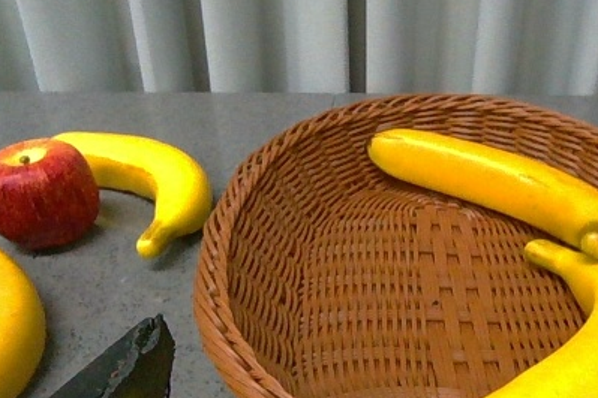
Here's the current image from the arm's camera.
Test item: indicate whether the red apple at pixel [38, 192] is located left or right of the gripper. Left, that's it.
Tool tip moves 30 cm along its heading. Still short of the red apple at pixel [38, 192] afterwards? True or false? False.
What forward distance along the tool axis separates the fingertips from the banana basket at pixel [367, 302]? 0.181 m along the approach axis.
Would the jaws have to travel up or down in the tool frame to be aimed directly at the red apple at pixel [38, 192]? For pointing at the red apple at pixel [38, 192], the required vertical shift in the tool frame is down.
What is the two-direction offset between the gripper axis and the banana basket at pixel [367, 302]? Shift 0.003 m to the right and 0.146 m down.
